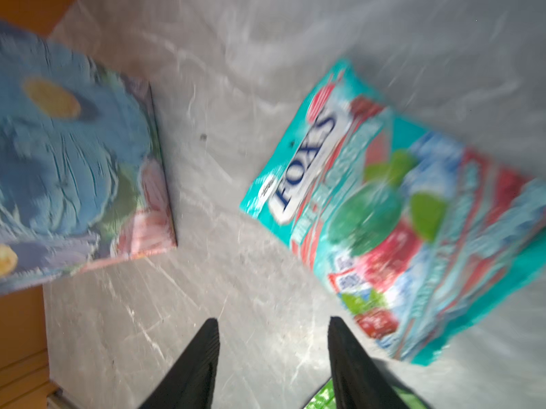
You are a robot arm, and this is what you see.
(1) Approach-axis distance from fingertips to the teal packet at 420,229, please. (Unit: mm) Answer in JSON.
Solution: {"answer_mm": 42}
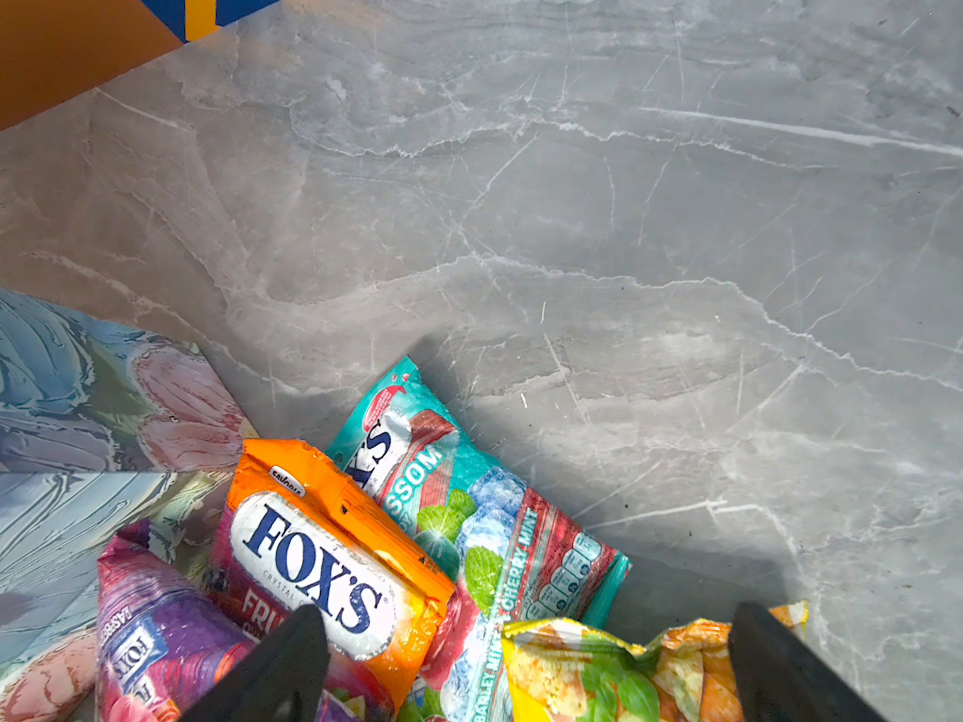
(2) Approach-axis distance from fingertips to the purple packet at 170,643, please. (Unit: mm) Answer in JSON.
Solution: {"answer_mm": 55}
